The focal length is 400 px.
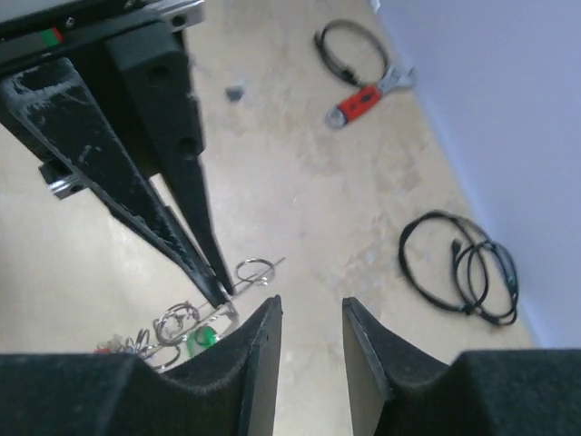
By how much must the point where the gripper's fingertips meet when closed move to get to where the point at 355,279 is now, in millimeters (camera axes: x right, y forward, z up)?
(84, 408, -59)

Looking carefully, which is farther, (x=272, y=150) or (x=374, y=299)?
(x=272, y=150)

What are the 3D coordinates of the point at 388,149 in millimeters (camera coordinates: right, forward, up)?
(170, 676, 119)

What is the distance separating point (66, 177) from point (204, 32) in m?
0.52

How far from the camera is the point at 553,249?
60.5 centimetres

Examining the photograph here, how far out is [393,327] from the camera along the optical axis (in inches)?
21.55

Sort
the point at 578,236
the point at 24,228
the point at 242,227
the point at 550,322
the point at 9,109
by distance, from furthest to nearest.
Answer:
the point at 550,322, the point at 578,236, the point at 242,227, the point at 24,228, the point at 9,109

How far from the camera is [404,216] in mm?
631

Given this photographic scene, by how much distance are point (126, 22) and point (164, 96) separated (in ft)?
0.08

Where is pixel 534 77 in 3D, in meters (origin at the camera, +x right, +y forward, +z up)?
(0.378, 0.584, 0.218)

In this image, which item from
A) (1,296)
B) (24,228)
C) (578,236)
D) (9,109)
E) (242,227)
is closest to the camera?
(9,109)

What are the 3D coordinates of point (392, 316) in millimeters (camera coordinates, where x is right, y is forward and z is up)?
(146, 554, -141)

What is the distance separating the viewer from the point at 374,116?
0.69 metres

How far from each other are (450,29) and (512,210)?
0.34 metres

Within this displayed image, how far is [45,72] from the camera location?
0.405ft

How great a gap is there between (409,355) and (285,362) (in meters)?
0.42

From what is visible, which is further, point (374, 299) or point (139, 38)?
point (374, 299)

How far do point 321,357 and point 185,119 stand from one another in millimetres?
411

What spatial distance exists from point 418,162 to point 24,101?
2.127ft

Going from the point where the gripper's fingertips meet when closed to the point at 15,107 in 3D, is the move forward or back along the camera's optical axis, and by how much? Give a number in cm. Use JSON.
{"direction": "back", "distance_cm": 2.5}

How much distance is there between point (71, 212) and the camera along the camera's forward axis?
0.47 meters

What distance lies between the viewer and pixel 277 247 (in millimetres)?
534

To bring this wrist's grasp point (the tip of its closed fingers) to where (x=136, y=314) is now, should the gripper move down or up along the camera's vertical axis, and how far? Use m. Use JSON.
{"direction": "down", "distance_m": 0.079}

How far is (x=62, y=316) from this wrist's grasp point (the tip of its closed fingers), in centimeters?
37.5

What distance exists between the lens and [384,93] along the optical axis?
0.71 meters

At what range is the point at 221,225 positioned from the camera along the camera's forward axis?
1.704 feet

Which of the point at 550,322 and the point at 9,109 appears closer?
the point at 9,109
